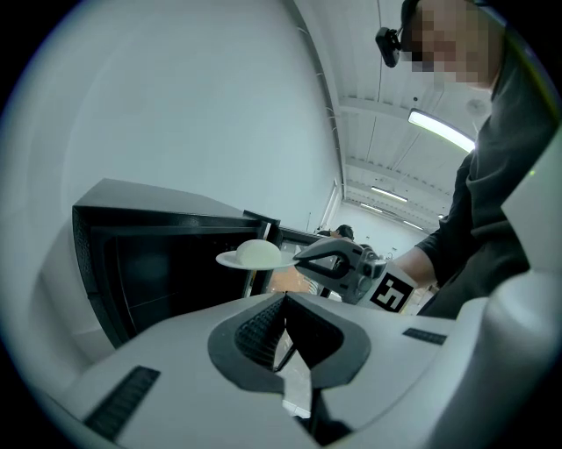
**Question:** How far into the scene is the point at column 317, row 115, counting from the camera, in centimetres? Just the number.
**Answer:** 141.9

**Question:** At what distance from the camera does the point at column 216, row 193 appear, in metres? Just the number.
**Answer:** 0.764

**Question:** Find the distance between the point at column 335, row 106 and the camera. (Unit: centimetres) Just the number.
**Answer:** 144.6

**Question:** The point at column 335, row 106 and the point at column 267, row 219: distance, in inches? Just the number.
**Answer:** 84.9

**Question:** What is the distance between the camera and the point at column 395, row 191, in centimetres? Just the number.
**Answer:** 339.1

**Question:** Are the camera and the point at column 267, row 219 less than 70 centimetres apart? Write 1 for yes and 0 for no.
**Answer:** 1

